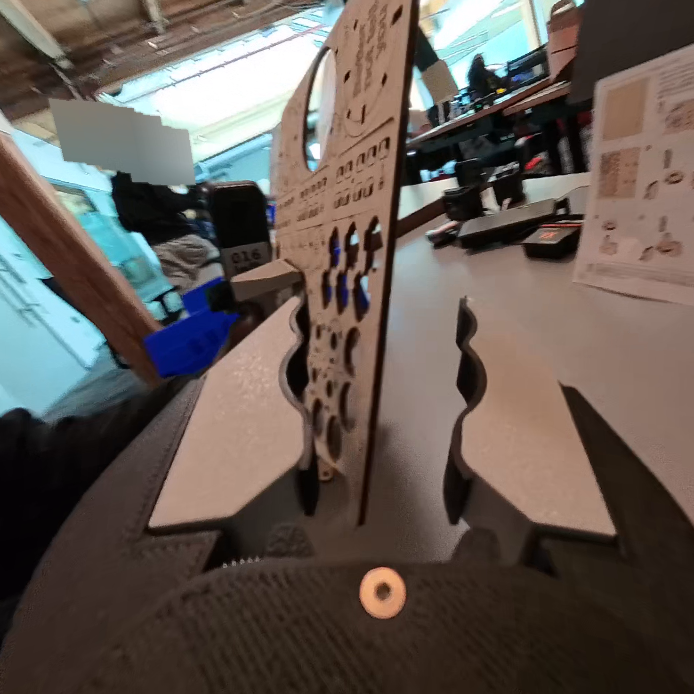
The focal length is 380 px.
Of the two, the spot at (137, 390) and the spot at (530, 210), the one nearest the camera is the spot at (530, 210).
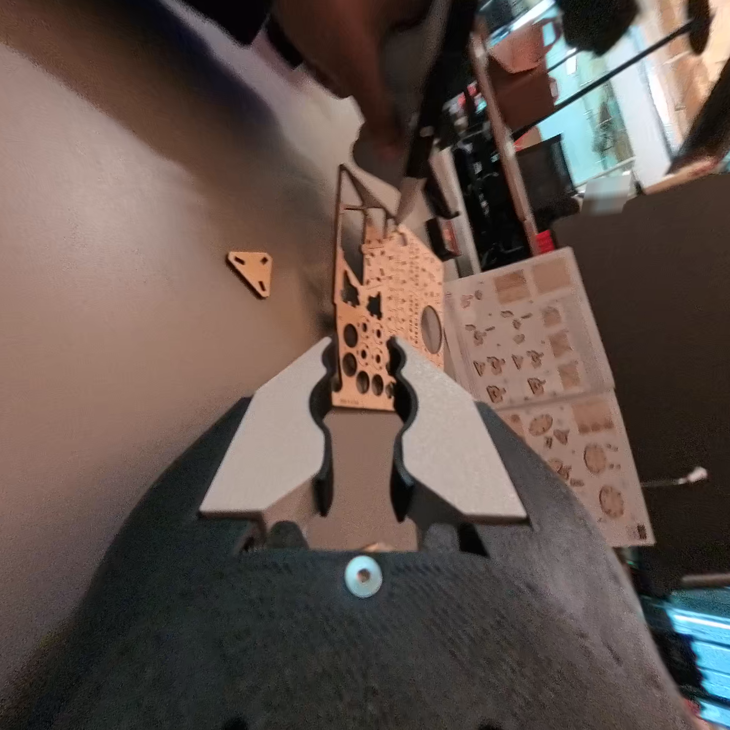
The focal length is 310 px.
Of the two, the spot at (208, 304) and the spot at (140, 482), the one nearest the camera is the spot at (140, 482).
